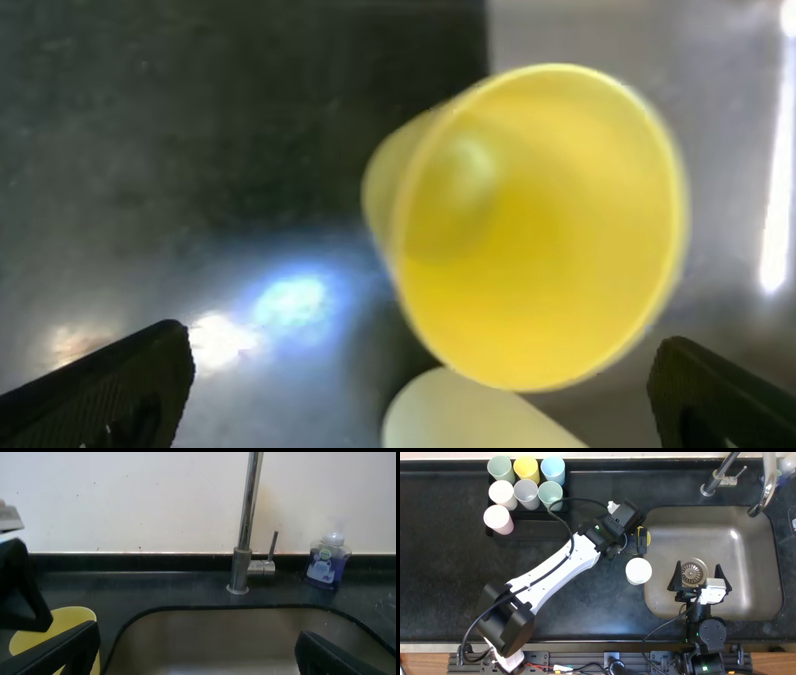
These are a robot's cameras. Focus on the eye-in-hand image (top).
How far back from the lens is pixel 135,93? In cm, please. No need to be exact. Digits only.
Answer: 17
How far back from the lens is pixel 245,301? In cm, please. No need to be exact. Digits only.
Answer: 19
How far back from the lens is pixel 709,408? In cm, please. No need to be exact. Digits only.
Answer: 8
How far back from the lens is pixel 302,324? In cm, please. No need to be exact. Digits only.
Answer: 20
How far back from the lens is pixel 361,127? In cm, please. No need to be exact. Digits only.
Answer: 19
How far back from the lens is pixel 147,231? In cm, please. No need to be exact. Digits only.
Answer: 17
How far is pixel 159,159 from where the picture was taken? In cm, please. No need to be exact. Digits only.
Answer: 17
